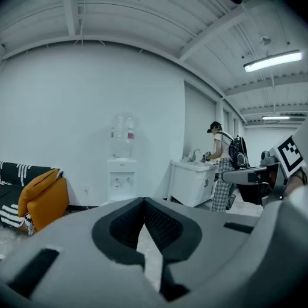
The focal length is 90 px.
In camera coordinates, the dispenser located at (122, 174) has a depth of 33.1 in.
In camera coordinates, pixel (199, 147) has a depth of 82.2 in.
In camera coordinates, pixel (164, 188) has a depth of 62.1 in.
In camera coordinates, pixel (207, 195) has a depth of 58.0 in.
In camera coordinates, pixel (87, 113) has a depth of 36.2 in.
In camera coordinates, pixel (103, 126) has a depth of 40.5 in.
